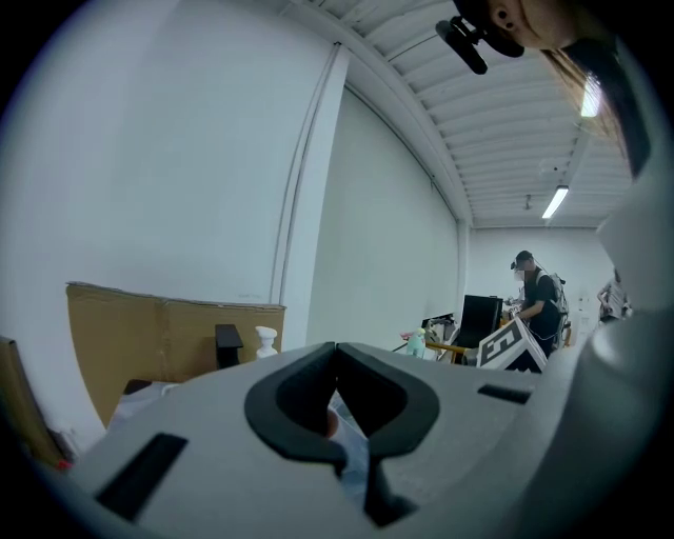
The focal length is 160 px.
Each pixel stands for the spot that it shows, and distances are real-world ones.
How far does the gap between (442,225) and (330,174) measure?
2.244 metres

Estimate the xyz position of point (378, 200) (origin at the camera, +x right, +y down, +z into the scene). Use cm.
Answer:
(30.7, -47.5, 107.3)

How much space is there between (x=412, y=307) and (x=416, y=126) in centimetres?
190.1

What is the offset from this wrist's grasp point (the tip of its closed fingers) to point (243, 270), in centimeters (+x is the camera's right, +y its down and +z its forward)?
(-25.8, -4.3, 28.6)

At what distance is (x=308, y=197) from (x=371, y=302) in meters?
0.800

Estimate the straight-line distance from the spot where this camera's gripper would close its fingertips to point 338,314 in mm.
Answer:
777

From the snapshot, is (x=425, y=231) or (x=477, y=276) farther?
(x=477, y=276)

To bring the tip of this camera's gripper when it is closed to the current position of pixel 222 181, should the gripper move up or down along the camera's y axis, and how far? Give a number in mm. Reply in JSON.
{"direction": "up", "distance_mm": 283}

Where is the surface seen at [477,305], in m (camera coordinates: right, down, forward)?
(1.598, 0.448, 1.412)

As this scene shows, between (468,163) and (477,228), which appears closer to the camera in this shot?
(468,163)

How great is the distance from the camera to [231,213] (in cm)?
36.8

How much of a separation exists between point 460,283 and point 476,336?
1.904m

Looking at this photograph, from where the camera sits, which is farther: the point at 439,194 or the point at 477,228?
the point at 477,228

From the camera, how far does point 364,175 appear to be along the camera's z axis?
97.3 centimetres

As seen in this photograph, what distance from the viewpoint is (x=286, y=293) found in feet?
1.479

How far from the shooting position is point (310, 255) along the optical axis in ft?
1.635

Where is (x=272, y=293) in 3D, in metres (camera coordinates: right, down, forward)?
(-0.186, 0.079, 0.440)

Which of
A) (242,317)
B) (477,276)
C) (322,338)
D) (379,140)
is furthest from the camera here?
(477,276)

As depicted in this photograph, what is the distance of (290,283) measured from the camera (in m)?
0.458

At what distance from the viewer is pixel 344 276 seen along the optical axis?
2.889 ft

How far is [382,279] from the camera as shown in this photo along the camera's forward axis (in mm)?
1122

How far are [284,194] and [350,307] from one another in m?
0.700

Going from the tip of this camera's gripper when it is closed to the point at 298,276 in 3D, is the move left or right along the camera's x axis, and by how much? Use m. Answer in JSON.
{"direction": "left", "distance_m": 0.122}

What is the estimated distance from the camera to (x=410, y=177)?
144.4cm

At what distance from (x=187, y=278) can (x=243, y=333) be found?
0.647ft

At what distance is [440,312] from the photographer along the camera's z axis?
7.264 feet

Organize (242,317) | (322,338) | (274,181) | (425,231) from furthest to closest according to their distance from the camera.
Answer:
(425,231)
(322,338)
(274,181)
(242,317)
